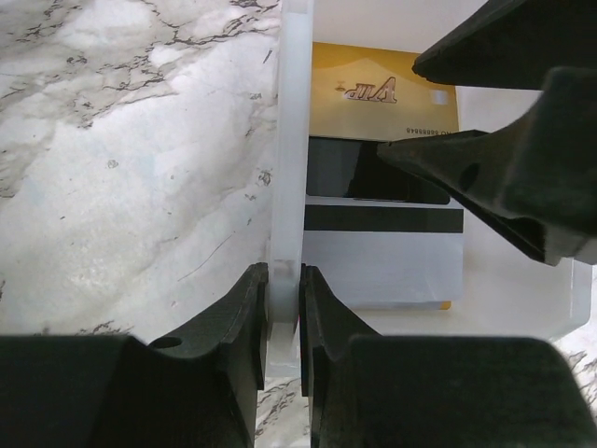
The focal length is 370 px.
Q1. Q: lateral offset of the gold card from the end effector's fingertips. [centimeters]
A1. 4.2 right

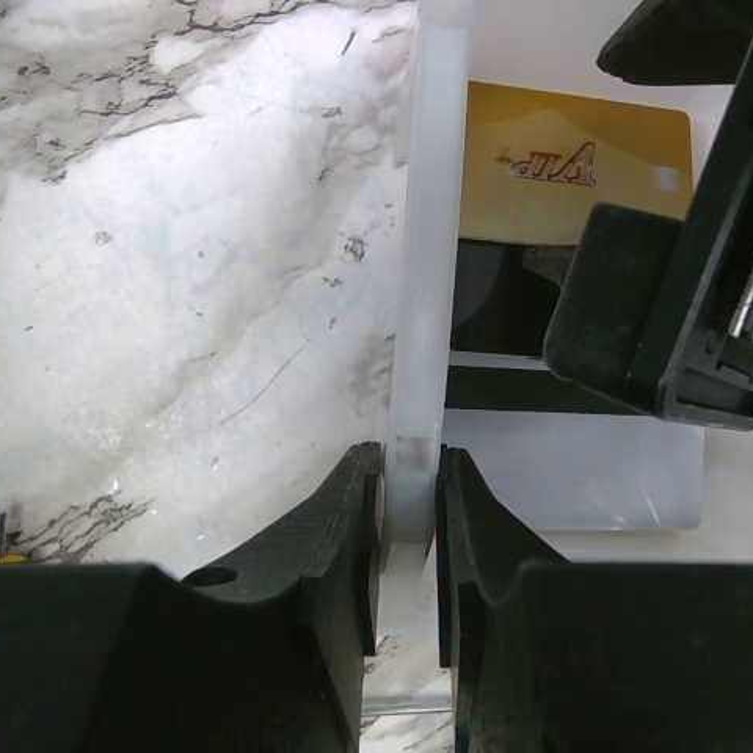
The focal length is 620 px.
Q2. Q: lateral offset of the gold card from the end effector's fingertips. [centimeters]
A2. 4.2 right

